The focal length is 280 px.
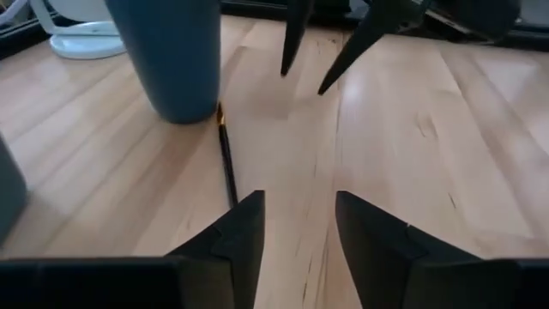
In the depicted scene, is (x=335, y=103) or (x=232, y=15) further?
(x=232, y=15)

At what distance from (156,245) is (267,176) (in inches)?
3.40

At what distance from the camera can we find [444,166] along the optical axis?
0.734 ft

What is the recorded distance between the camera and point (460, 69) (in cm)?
35.7

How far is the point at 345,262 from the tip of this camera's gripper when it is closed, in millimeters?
73

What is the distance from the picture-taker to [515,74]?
35.3 centimetres

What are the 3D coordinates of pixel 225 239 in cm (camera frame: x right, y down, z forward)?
(-1.3, 2.0, 6.8)

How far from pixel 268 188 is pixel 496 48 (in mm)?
442

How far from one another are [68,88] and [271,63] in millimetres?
221

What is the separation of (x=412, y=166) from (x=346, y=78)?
0.471ft

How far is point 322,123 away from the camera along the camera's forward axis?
0.257 metres

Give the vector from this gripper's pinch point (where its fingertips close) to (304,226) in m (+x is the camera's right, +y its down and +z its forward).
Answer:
(0.007, 0.025, 0.068)

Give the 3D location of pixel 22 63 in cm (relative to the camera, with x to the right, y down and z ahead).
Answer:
(-29.1, -10.6, 31.4)

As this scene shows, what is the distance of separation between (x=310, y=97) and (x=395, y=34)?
0.246 m

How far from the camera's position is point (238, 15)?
1.514 feet

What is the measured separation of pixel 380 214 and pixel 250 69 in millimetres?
281

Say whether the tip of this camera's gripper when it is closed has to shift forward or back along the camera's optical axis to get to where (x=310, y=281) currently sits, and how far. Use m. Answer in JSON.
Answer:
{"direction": "forward", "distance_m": 0.042}

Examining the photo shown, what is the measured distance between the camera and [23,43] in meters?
0.338

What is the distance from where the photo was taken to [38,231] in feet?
0.544

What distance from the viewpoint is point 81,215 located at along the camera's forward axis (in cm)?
17.5

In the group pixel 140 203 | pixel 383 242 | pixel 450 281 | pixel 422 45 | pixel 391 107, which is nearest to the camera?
pixel 450 281

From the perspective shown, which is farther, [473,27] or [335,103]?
[335,103]

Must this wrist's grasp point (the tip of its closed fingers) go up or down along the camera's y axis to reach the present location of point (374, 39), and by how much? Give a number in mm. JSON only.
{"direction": "up", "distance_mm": 95}

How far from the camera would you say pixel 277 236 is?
0.562 feet

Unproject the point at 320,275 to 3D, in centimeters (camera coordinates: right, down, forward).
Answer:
(2.4, 6.7, 15.5)

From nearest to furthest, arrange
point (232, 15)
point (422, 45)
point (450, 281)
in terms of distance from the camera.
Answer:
point (450, 281), point (422, 45), point (232, 15)

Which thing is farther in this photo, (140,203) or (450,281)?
(140,203)
